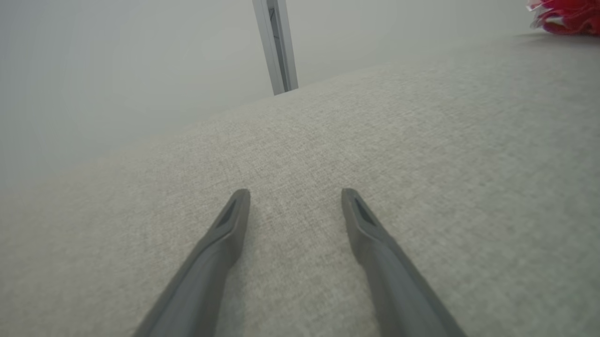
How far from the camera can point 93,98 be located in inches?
16.20

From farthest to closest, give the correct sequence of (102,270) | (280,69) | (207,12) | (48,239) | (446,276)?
(280,69) > (207,12) > (48,239) > (102,270) > (446,276)

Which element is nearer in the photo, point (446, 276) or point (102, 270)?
point (446, 276)

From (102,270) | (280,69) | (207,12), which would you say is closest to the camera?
(102,270)

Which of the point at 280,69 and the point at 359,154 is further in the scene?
the point at 280,69

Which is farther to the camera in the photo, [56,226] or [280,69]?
[280,69]

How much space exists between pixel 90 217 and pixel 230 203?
0.329 feet

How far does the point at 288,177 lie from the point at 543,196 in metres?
0.107

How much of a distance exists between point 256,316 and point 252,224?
0.119 feet

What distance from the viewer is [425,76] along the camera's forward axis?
20.4cm

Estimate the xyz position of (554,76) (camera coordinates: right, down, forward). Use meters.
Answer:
(0.195, -0.067, 0.164)

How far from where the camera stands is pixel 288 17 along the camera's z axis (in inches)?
19.41

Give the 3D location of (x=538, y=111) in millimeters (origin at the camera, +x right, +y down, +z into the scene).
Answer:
(142, -31, 129)

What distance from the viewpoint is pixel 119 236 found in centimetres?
11.1

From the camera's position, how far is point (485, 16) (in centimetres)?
70.5

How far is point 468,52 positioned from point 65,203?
15.20 inches

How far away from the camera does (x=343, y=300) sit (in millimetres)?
71

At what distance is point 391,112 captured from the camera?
15.8cm

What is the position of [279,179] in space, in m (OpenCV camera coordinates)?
(-0.010, 0.009, 0.120)

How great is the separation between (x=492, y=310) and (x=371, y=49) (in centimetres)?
66.6

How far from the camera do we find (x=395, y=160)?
116mm

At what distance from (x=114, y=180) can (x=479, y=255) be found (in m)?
0.206

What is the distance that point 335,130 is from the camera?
15.1cm
